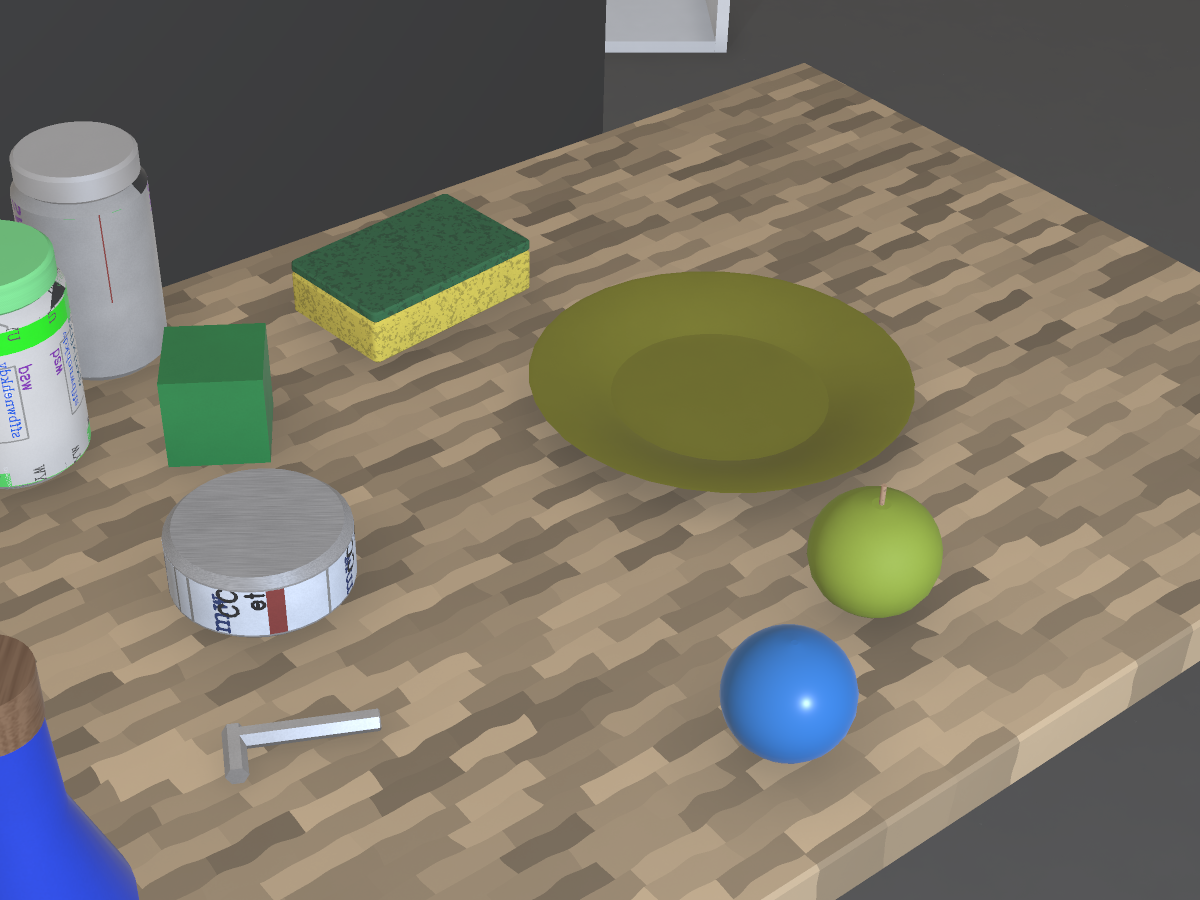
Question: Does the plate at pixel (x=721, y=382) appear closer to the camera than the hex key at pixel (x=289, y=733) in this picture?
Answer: No

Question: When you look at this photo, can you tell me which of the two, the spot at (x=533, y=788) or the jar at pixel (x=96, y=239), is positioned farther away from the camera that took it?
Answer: jar at pixel (x=96, y=239)

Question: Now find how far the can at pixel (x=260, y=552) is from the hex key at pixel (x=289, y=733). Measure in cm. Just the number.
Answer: 8.9

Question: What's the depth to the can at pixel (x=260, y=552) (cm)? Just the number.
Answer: 84.4

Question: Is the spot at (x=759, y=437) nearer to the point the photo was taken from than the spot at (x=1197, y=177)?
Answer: Yes

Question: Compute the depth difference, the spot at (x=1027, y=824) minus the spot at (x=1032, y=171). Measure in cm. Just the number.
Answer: -89.9

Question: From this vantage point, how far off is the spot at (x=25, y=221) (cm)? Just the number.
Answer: 94.9

